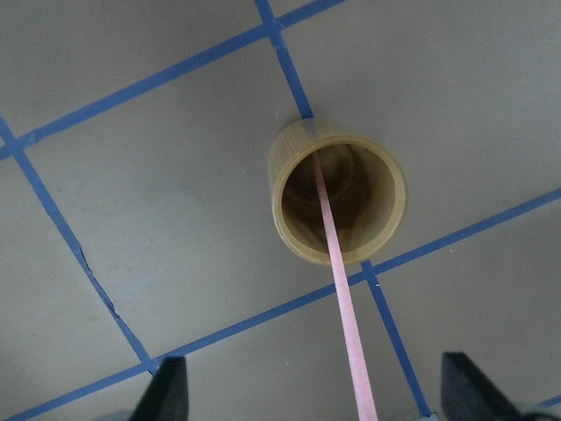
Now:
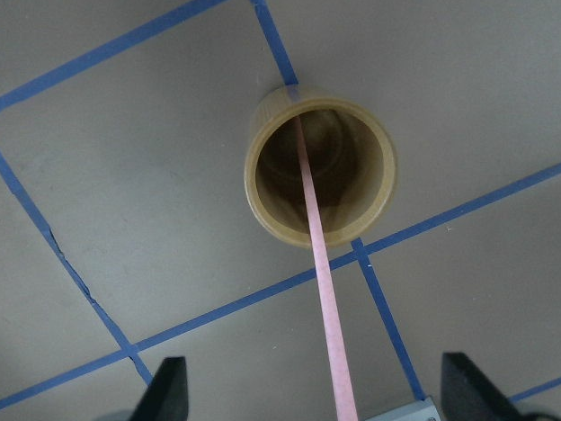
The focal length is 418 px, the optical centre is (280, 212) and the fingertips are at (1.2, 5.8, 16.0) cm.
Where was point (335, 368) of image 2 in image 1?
[355, 372]
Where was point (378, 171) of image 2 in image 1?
[389, 197]
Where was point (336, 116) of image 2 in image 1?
[349, 148]
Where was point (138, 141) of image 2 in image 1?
[166, 168]
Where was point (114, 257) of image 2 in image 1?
[139, 275]
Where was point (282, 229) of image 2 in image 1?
[304, 249]
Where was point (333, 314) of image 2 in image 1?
[352, 324]
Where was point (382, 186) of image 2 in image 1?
[393, 211]
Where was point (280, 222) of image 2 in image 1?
[302, 243]
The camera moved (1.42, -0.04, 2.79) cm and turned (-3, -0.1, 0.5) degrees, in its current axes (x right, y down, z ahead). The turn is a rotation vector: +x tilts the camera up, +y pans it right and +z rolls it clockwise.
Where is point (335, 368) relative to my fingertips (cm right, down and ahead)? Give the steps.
Same point in image 1: (355, 372)
Lens distortion: small
Corrected for the turn = (355, 372) rotated by (3, 0.1, -0.5) degrees = (356, 347)
Disparity in x = 356 − 335 = 21 px
Pixels from centre = 356 − 280 = 76 px
Depth = (focal length × move right − pixels from centre × move ahead) / disparity = (418 × 1.42 − 76 × 2.79) / 21 = (593.56 − 212.04) / 21 = 381.52 / 21 = 18.2 cm
Right of the camera = (x − centre x) × depth / focal length = (335 − 280) × 18.2 / 418 = 2.4 cm
Down from the camera = (y − centre y) × depth / focal length = (368 − 212) × 18.2 / 418 = 6.8 cm
From the fingertips = (right, down, depth) − fingertips = (2.4, 6.8, 18.2) − (1.2, 5.8, 16.0) = (1.2, 1.0, 2.2) cm
Between the fingers? no
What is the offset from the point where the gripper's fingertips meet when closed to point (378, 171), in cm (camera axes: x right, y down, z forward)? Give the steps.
Same point in image 1: (389, 197)
Lens distortion: small
Corrected for the turn = (389, 197) rotated by (3, 0.1, -0.5) degrees = (390, 174)
Disparity in x = 390 − 378 = 12 px
Pixels from centre = 390 − 280 = 110 px
Depth = (focal length × move right − pixels from centre × move ahead) / disparity = (418 × 1.42 − 110 × 2.79) / 12 = (593.56 − 306.9) / 12 = 286.66 / 12 = 23.9 cm
Right of the camera = (x − centre x) × depth / focal length = (378 − 280) × 23.9 / 418 = 5.6 cm
Down from the camera = (y − centre y) × depth / focal length = (171 − 212) × 23.9 / 418 = -2.3 cm
From the fingertips = (right, down, depth) − fingertips = (5.6, -2.3, 23.9) − (1.2, 5.8, 16.0) = (4.4, -8.1, 7.9) cm
Between the fingers? no
